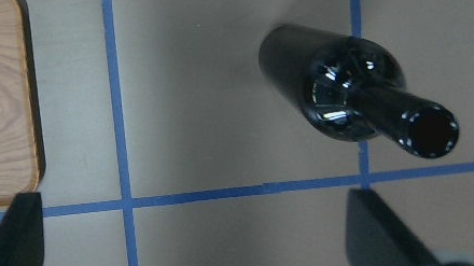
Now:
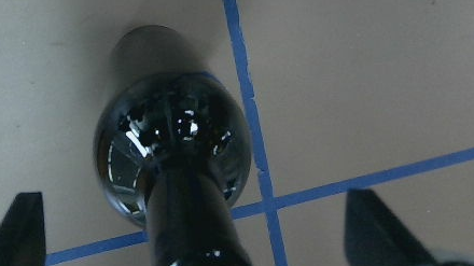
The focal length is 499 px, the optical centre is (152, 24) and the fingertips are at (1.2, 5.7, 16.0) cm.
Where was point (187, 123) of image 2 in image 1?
[369, 66]
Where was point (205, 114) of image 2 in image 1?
[379, 64]
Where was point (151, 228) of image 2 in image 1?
[375, 112]
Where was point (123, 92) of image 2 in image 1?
[313, 52]
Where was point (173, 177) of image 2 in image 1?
[374, 90]
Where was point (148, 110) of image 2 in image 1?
[339, 60]
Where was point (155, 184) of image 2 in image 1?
[360, 98]
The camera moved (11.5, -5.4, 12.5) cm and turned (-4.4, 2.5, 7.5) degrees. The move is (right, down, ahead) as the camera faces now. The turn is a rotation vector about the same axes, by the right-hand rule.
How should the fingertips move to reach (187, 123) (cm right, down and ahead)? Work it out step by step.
Match in image 1: (369, 66)
Lens distortion: small
With the camera's turn undone = (369, 66) rotated by (4.4, -2.5, -7.5) degrees = (344, 1)
Disparity in x = 344 - 187 = 157 px
Pixels from centre = 344 - 152 = 192 px
Depth = (focal length · move right - pixels from centre · move ahead) / disparity = (499 · 11.5 - 192 · 12.5) / 157 = (5738.5 - 2400) / 157 = 3338.5 / 157 = 21.3 cm
Right of the camera = (x - centre x) · depth / focal length = (187 - 152) · 21.3 / 499 = 1.5 cm
Down from the camera = (y - centre y) · depth / focal length = (123 - 24) · 21.3 / 499 = 4.2 cm
From the fingertips = (right, down, depth) - fingertips = (1.5, 4.2, 21.3) - (1.2, 5.7, 16.0) = (0.3, -1.5, 5.3) cm
Between the fingers? no
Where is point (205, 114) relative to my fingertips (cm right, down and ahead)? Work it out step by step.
Match in image 1: (379, 64)
Lens distortion: small
With the camera's turn undone = (379, 64) rotated by (4.4, -2.5, -7.5) degrees = (354, -3)
Disparity in x = 354 - 205 = 149 px
Pixels from centre = 354 - 152 = 202 px
Depth = (focal length · move right - pixels from centre · move ahead) / disparity = (499 · 11.5 - 202 · 12.5) / 149 = (5738.5 - 2525) / 149 = 3213.5 / 149 = 21.6 cm
Right of the camera = (x - centre x) · depth / focal length = (205 - 152) · 21.6 / 499 = 2.3 cm
Down from the camera = (y - centre y) · depth / focal length = (114 - 24) · 21.6 / 499 = 3.9 cm
From the fingertips = (right, down, depth) - fingertips = (2.3, 3.9, 21.6) - (1.2, 5.7, 16.0) = (1.1, -1.8, 5.6) cm
Between the fingers? no
